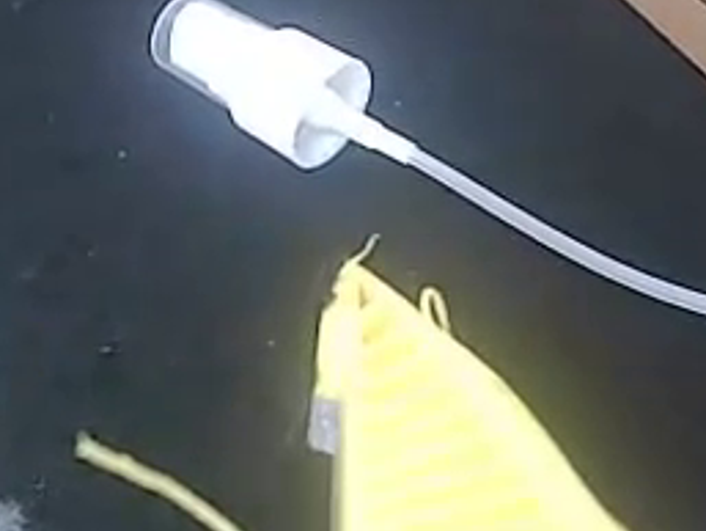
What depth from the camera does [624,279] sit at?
25.4cm

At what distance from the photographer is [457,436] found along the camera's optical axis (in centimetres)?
11.5

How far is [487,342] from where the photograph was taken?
24.8 cm

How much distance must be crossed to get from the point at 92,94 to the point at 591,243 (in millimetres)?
115

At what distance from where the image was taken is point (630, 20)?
299 millimetres

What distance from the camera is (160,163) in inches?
10.79

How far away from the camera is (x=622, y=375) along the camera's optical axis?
243 mm

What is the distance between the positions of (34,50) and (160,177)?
2.14 inches

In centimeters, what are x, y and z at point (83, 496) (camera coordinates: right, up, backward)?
(-4.9, -4.2, -22.8)

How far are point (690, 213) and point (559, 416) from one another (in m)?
0.055

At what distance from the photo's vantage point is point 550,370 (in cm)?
24.4

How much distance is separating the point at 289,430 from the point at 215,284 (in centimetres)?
3.6

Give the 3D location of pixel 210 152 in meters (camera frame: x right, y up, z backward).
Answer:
(-0.031, 0.025, -0.276)

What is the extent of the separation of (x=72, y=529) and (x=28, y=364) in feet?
0.119

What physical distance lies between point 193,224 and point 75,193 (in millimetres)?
28

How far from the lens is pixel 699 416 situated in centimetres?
23.7

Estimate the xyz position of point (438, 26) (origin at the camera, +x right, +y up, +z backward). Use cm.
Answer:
(2.0, 5.6, -29.8)

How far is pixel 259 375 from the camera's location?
0.243 m
